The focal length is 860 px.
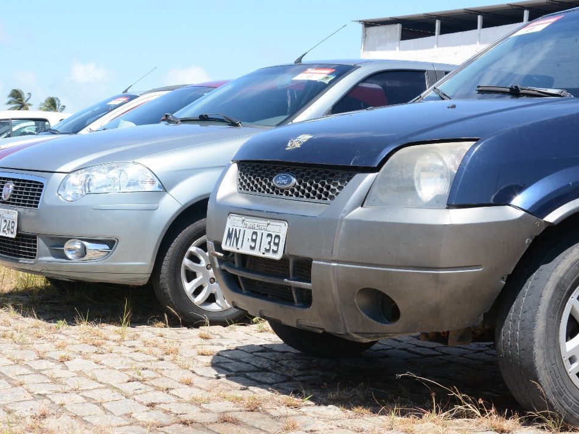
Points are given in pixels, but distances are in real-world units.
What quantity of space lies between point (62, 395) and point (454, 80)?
8.76 feet

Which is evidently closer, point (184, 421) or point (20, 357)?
point (184, 421)

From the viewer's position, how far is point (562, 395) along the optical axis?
10.8 feet

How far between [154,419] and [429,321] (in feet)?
4.03

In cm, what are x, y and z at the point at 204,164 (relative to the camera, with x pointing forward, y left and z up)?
(549, 54, 34)

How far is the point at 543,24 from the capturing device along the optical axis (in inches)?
188

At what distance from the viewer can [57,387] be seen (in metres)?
4.09

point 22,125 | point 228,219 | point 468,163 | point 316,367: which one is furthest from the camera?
point 22,125

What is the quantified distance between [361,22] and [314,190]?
43.3 metres

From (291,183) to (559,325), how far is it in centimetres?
124

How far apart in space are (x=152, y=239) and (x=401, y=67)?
7.73 ft

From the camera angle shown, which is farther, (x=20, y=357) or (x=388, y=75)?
(x=388, y=75)

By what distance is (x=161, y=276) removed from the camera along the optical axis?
5407 millimetres

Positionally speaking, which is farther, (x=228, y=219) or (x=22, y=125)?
(x=22, y=125)

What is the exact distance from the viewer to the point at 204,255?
553 centimetres

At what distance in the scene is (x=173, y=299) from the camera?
17.8 ft

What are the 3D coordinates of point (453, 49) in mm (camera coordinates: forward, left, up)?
(38676, -7437, 7601)

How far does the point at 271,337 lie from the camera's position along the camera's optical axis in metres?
5.33

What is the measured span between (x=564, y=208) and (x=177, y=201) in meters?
2.73

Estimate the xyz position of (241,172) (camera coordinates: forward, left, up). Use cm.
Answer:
(406, 23, 21)

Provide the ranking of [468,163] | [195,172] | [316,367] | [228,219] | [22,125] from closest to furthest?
[468,163]
[228,219]
[316,367]
[195,172]
[22,125]

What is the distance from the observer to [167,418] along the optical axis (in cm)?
361

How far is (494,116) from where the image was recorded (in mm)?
3507
